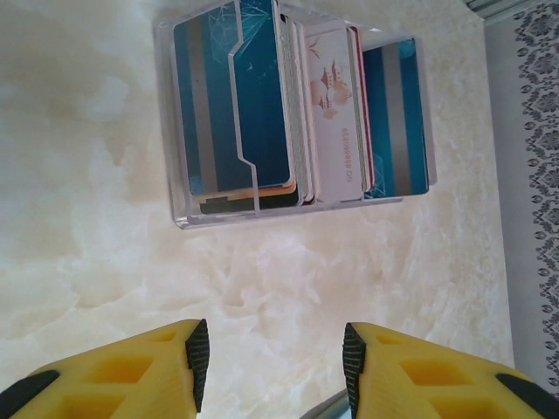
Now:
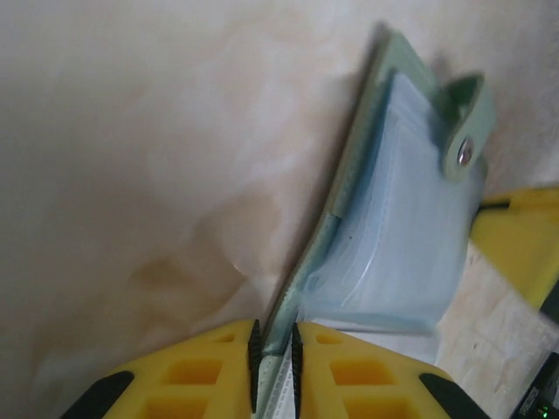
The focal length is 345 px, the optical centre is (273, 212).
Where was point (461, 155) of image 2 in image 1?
out of view
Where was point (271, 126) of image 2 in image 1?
out of view
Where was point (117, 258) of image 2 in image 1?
out of view
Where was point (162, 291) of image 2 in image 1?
out of view
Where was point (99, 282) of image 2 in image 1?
out of view
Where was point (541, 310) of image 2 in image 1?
out of view
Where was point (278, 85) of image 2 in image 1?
out of view
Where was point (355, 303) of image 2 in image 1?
out of view
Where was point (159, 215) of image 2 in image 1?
out of view
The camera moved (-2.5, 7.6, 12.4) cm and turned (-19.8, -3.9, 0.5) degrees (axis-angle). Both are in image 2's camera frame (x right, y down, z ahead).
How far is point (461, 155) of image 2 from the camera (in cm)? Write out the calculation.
Match in image 1: out of view, so can't triangulate
Depth ≈ 11.6 cm
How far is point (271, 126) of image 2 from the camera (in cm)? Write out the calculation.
Match in image 1: out of view, so can't triangulate
Depth ≈ 8.5 cm
